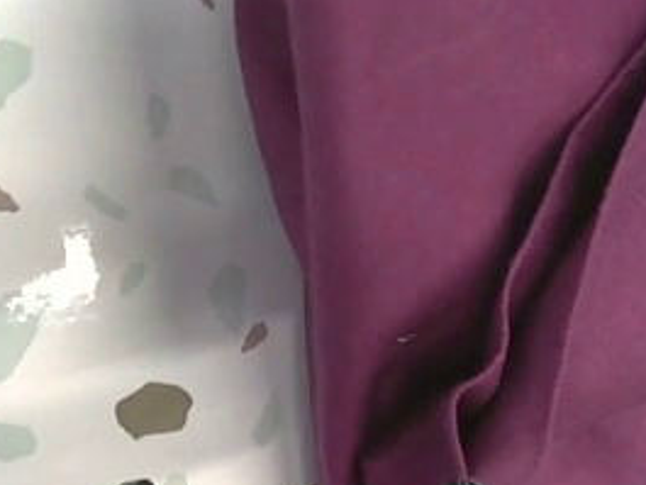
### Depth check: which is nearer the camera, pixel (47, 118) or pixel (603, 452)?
Pixel (47, 118)

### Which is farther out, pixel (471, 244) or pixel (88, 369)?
Pixel (88, 369)

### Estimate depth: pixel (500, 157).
6.7 inches

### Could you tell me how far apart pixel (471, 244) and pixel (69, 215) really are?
3.5 inches

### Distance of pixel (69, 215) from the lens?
8.1 inches

